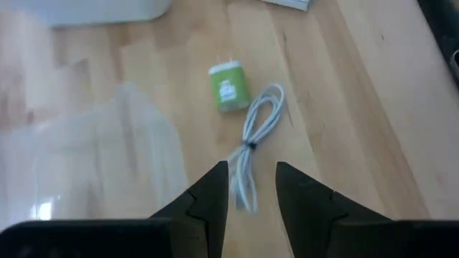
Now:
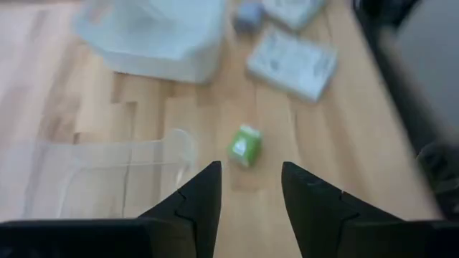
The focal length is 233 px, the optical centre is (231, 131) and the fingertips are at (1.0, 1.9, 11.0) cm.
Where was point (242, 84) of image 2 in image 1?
[209, 6]
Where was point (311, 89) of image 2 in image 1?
out of view
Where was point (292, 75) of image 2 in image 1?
out of view
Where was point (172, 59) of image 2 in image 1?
out of view
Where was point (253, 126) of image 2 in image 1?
[232, 57]
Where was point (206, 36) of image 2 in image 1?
out of view
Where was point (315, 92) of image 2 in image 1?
out of view
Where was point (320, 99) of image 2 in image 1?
[312, 4]
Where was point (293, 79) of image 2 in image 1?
out of view
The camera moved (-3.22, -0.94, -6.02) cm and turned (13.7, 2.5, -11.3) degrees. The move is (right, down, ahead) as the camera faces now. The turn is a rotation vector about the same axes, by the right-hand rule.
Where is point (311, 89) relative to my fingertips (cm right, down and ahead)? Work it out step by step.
Match in image 1: out of view, so can't triangulate
Estimated depth: about 32.1 cm
Right of the camera = (x - centre x) * depth / focal length = (311 - 231) * 32.1 / 233 = 11.0 cm
Down from the camera = (y - centre y) * depth / focal length = (89 - 131) * 32.1 / 233 = -5.8 cm
Offset = (right, down, depth) - fingertips = (11.0, -5.8, 32.1) - (1.0, 1.9, 11.0) = (10.0, -7.7, 21.1) cm
Between the fingers? no
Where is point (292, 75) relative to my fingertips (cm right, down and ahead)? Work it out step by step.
Match in image 1: out of view, so can't triangulate
Estimated depth: about 33.2 cm
Right of the camera = (x - centre x) * depth / focal length = (292 - 231) * 33.2 / 233 = 8.7 cm
Down from the camera = (y - centre y) * depth / focal length = (75 - 131) * 33.2 / 233 = -8.0 cm
Offset = (right, down, depth) - fingertips = (8.7, -8.0, 33.2) - (1.0, 1.9, 11.0) = (7.7, -9.9, 22.2) cm
Between the fingers? no
